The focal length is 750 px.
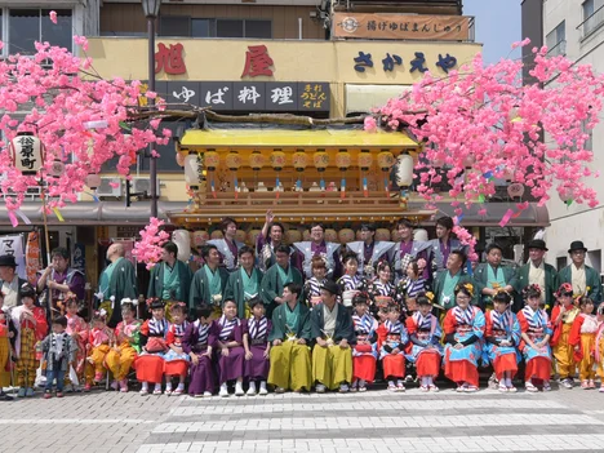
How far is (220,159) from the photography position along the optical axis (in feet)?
40.0

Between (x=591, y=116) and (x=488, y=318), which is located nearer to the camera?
(x=488, y=318)

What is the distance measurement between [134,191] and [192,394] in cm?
1114

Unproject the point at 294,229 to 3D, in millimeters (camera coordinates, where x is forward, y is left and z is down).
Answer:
(12054, 113, 41)

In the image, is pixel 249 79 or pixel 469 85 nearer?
pixel 469 85

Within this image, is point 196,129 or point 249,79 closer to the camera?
point 196,129

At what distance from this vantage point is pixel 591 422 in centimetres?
751

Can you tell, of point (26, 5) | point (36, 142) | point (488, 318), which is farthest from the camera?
point (26, 5)

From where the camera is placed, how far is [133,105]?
1190 cm

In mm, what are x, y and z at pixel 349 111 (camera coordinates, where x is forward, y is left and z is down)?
(20411, -1274, -3106)

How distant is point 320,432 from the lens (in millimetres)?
7231

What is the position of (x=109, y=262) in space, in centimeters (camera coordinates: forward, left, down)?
(1080, 276, 52)

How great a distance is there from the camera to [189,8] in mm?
23066

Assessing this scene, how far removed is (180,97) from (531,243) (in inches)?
467

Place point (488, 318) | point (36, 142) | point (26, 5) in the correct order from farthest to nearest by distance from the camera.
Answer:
1. point (26, 5)
2. point (36, 142)
3. point (488, 318)

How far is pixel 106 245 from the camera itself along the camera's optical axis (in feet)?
66.3

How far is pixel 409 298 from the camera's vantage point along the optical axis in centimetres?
990

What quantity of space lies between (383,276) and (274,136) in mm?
3375

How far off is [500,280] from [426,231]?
213 centimetres

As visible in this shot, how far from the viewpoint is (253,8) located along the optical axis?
913 inches

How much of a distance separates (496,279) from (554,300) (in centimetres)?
94

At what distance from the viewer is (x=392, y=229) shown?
12107 millimetres

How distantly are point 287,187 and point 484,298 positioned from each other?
409 cm
